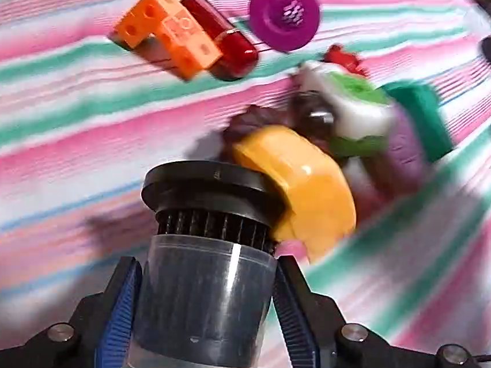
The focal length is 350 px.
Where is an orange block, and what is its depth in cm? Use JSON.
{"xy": [186, 42], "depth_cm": 20.5}
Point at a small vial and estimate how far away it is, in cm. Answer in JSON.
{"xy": [241, 54], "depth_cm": 21.8}
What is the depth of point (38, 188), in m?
0.16
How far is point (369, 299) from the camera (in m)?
0.17
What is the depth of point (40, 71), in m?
0.19
